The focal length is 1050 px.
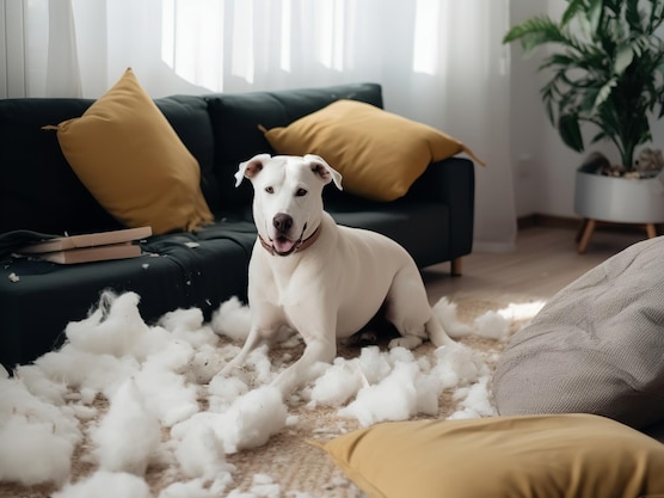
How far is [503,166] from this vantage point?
5.28 meters

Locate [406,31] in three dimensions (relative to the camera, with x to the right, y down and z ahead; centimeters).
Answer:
(37, -106, 515)

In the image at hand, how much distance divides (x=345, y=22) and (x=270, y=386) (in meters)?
2.63

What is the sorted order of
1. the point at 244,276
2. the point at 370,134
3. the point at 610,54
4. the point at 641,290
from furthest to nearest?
the point at 610,54, the point at 370,134, the point at 244,276, the point at 641,290

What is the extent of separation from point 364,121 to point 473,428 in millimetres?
2242

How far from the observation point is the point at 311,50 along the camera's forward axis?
4.79 meters

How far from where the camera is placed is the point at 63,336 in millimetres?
2903

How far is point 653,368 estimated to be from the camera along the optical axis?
256cm

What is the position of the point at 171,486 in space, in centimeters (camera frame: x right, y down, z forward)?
(-33, 49, 216)

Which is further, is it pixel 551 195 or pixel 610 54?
pixel 551 195

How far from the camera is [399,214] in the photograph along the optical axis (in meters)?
4.08

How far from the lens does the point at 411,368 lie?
2.84m

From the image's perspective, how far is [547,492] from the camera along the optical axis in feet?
6.40

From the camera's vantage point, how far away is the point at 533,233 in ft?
18.9

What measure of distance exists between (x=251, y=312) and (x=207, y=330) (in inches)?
6.3

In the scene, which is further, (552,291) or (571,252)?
(571,252)

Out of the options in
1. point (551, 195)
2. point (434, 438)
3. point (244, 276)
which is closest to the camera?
point (434, 438)

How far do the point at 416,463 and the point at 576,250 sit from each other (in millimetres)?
3417

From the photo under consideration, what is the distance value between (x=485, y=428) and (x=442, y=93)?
10.4 ft

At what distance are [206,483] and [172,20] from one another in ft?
7.77

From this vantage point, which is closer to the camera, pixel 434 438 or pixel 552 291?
pixel 434 438

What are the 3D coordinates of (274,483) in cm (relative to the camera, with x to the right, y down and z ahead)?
(-12, 50, 226)

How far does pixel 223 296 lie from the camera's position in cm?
340
